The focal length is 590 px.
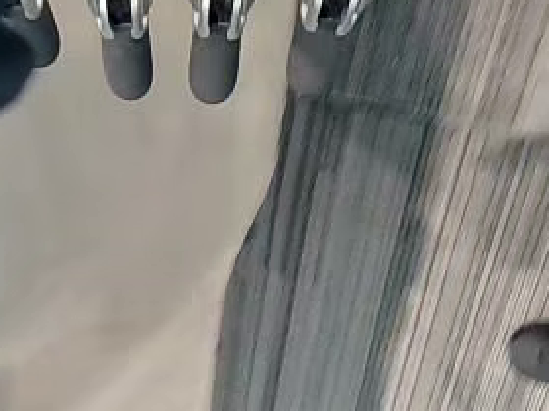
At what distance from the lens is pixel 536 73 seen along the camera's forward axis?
56.5 centimetres

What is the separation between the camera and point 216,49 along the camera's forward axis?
0.569 feet

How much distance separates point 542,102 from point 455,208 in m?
0.119

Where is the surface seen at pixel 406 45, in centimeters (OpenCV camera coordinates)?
(12.3, -15.2, 60.1)

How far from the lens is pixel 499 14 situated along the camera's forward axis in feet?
1.858

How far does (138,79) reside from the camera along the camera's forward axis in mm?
170

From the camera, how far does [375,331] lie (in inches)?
26.87

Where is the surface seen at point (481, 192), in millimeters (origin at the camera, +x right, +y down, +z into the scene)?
(192, -11, 603)

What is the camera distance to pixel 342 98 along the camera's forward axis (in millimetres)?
636

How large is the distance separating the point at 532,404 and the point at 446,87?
0.326 m

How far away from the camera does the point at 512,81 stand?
0.574 metres

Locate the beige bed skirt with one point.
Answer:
(116, 327)

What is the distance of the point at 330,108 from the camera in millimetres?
643
